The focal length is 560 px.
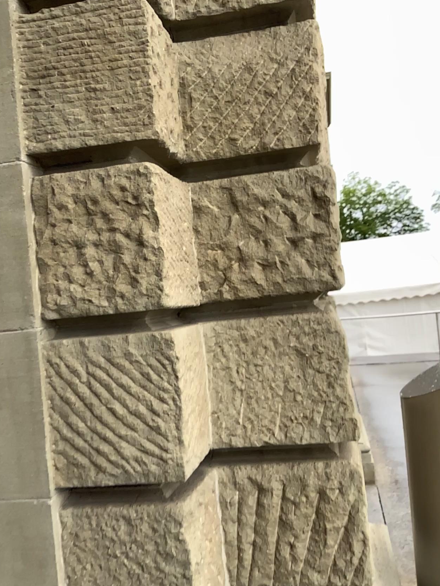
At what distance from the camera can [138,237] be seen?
1668 millimetres

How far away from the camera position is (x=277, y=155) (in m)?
2.00

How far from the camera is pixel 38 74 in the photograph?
68.1 inches

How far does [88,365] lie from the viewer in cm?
169

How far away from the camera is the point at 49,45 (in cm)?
172

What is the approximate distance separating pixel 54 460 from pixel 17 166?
35.5 inches

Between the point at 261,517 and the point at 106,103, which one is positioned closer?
the point at 106,103

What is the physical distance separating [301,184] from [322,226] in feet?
0.54

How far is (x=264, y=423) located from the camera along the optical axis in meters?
1.96

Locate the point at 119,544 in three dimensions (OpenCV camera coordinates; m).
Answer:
(-0.30, 0.75, 1.69)

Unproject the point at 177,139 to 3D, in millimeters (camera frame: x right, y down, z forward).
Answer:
(-141, -511, 1872)

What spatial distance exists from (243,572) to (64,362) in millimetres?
977

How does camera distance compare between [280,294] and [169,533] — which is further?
[280,294]

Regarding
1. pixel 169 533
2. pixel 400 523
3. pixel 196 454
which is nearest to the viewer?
pixel 169 533

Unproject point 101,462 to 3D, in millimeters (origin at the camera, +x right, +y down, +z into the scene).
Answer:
(-353, 507, 1688)

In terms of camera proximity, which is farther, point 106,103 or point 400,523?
point 400,523

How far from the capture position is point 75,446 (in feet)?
5.58

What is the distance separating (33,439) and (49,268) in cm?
52

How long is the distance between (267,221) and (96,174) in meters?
0.60

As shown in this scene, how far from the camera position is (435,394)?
2097mm

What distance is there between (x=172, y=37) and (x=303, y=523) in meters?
1.80

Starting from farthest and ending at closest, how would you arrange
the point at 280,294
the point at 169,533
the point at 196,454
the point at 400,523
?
the point at 400,523 → the point at 280,294 → the point at 196,454 → the point at 169,533

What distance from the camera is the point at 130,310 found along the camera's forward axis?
168 centimetres
